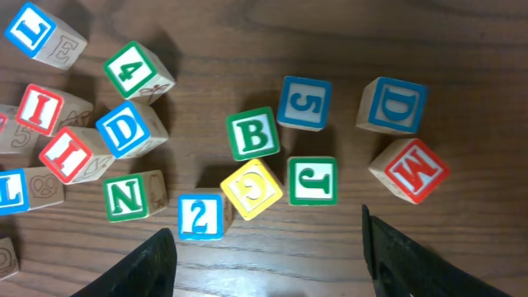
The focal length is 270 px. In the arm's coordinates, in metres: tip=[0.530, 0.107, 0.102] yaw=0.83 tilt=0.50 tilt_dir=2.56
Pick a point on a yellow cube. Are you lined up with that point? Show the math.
Yellow cube: pixel (250, 186)
Going straight down, the gripper lands at: (271, 209)
Error right in the image ≈ -0.013 m
Error up in the image ≈ 0.015 m
Image right, in the arm's axes = (cos(yaw), sin(yaw)) = (cos(0.83), sin(0.83)) = (0.675, 0.738)
Image up, in the arm's axes = (-sin(yaw), cos(yaw)) = (-0.738, 0.675)
Move = error right × image right + error up × image up = -0.013 × (0.675, 0.738) + 0.015 × (-0.738, 0.675) = (-0.020, 0.001) m
Target = tip + move = (0.530, 0.107) + (-0.020, 0.001) = (0.510, 0.108) m
Distance to move = √((-0.020)² + 0.001²) = 0.02002 m
Lined up (within 0.02 m)? 0.02002 ≥ 0.02, so no
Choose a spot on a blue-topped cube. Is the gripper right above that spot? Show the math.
Blue-topped cube: pixel (307, 93)
Going straight down, the gripper lands at: (271, 209)
Error right in the image ≈ 0.022 m
Error up in the image ≈ 0.073 m
Image right, in the arm's axes = (cos(yaw), sin(yaw)) = (cos(0.83), sin(0.83)) = (0.675, 0.738)
Image up, in the arm's axes = (-sin(yaw), cos(yaw)) = (-0.738, 0.675)
Move = error right × image right + error up × image up = 0.022 × (0.675, 0.738) + 0.073 × (-0.738, 0.675) = (-0.039, 0.066) m
Target = tip + move = (0.530, 0.107) + (-0.039, 0.066) = (0.491, 0.173) m
Distance to move = √((-0.039)² + 0.066²) = 0.077 m
Lined up (within 0.02 m)? 0.077 ≥ 0.02, so no
